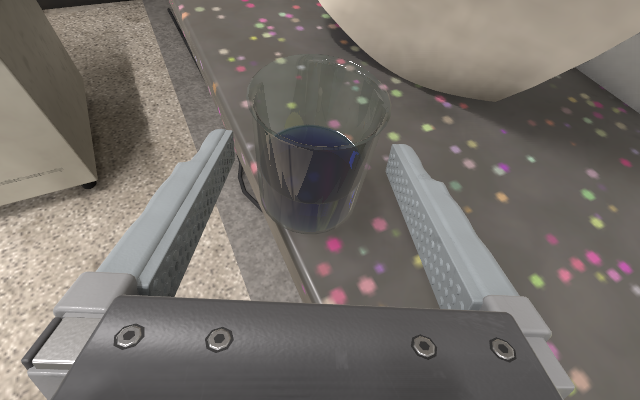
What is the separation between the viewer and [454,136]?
243 millimetres

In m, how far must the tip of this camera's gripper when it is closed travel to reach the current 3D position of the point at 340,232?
0.051

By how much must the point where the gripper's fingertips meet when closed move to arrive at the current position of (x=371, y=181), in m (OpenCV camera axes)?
(0.038, 0.013, 0.044)

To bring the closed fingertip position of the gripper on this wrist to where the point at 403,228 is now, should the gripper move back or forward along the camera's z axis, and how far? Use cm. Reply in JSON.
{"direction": "forward", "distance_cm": 2.6}

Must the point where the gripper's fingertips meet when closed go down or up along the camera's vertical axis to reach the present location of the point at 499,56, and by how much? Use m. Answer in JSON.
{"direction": "up", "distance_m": 0.071}

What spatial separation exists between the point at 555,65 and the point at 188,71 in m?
1.815

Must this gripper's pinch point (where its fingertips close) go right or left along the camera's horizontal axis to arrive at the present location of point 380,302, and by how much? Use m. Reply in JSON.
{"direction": "right", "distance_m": 0.036}

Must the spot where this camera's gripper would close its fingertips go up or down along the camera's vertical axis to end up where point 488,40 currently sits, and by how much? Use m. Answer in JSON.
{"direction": "up", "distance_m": 0.082}

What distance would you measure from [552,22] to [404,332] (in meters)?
0.216

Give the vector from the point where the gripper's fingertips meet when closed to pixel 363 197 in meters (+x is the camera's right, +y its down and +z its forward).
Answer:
(0.032, 0.024, 0.036)

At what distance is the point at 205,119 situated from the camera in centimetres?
149.9

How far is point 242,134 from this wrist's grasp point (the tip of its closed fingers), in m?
0.078

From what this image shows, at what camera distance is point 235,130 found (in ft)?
0.741

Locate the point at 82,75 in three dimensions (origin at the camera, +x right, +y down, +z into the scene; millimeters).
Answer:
(-1192, -625, 1585)

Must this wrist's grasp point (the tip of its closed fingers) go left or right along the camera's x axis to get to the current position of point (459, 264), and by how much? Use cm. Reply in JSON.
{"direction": "right", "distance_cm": 4.5}

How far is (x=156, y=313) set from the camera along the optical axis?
0.058 m

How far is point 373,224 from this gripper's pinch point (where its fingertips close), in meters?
0.060

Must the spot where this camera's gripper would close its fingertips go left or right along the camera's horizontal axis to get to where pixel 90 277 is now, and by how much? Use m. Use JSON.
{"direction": "left", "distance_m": 0.049}

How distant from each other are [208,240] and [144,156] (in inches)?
20.03

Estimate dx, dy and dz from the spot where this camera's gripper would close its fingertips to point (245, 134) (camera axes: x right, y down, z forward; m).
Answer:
(-0.049, -0.021, 0.056)
